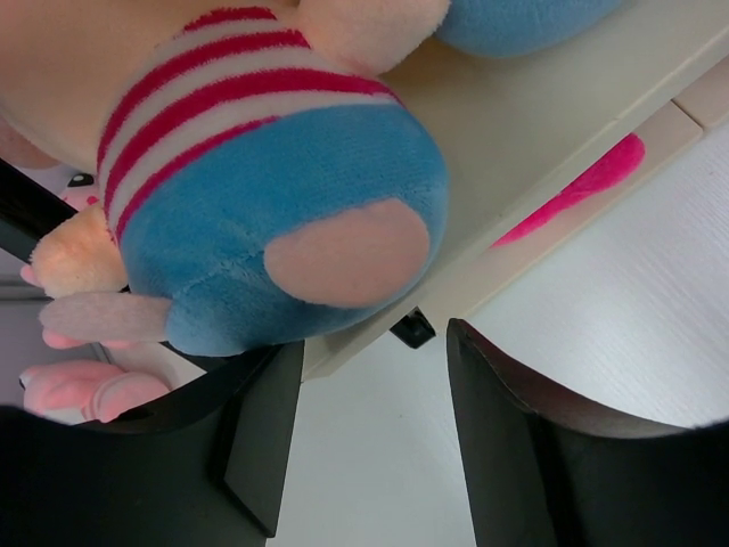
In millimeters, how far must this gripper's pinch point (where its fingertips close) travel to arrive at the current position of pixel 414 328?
220

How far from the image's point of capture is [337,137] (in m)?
0.088

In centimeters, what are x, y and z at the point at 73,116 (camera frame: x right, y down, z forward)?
(-7.4, -3.9, 11.0)

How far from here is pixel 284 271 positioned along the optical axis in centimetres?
8.9

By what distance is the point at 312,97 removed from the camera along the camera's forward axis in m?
0.090

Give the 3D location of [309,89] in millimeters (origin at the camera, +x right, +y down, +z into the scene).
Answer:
(-12, -38, 91)

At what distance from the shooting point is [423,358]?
384 mm

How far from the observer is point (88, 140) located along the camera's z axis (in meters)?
0.112

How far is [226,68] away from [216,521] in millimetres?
86

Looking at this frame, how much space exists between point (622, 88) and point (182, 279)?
12.8 centimetres

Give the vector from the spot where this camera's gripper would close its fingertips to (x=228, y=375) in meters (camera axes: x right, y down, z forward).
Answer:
(-0.032, 0.003, -0.054)

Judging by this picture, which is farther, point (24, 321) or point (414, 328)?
point (24, 321)

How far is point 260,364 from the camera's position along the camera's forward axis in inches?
4.03

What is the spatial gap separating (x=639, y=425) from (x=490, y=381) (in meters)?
0.052

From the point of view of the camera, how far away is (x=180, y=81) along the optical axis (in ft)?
0.306

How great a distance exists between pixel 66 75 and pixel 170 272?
0.058 metres

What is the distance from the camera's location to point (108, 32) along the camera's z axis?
9.9 centimetres

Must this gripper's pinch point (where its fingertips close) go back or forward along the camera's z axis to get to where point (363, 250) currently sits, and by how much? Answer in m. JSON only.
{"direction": "back", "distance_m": 0.058}

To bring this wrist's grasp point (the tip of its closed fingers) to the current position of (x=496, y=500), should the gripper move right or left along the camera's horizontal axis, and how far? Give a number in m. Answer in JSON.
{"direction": "right", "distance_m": 0.024}

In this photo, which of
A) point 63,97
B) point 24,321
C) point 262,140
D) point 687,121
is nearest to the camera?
point 262,140

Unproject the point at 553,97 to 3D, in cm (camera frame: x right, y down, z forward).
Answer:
(5.5, -5.3, 13.3)

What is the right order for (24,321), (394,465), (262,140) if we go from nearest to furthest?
(262,140) → (394,465) → (24,321)

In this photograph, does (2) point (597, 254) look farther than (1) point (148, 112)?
Yes

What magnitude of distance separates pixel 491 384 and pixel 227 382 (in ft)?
0.178

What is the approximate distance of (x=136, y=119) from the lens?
95 millimetres

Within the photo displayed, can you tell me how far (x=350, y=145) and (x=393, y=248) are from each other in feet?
0.075

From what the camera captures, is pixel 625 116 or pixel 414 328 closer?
pixel 625 116
